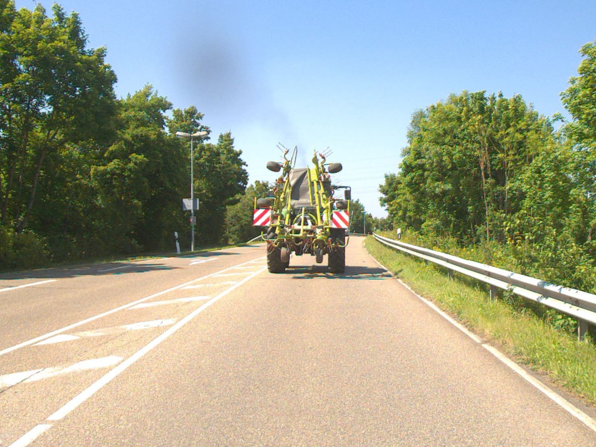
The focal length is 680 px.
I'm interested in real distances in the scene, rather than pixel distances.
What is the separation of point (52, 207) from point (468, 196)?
75.8 feet

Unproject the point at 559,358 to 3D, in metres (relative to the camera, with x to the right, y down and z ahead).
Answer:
(2.62, 1.29, 6.71)

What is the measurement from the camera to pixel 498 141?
1370 inches

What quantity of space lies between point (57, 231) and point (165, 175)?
370 inches

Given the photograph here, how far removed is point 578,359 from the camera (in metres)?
6.50

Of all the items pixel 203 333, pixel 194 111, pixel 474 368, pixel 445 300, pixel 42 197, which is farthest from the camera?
pixel 194 111

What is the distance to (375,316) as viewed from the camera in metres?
10.8

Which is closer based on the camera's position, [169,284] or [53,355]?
[53,355]

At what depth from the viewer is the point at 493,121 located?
34.4 metres

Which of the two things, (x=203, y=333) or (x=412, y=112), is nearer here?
(x=203, y=333)

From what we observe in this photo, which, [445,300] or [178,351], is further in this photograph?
[445,300]

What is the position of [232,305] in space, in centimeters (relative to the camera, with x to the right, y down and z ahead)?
(-116, 139, 1223)

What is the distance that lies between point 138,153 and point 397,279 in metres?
25.5

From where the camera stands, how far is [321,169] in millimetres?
18328

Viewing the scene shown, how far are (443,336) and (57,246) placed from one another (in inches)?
1084

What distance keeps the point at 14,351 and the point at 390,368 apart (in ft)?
14.3

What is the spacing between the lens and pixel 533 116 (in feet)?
120

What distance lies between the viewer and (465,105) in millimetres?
36369

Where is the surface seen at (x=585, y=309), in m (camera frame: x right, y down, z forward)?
(3.20, 0.91, 7.43)

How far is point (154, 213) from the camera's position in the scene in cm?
4587

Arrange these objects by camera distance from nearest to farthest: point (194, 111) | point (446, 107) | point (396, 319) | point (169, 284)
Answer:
point (396, 319) → point (169, 284) → point (446, 107) → point (194, 111)

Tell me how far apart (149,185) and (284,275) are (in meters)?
27.0

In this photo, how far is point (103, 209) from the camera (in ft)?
126
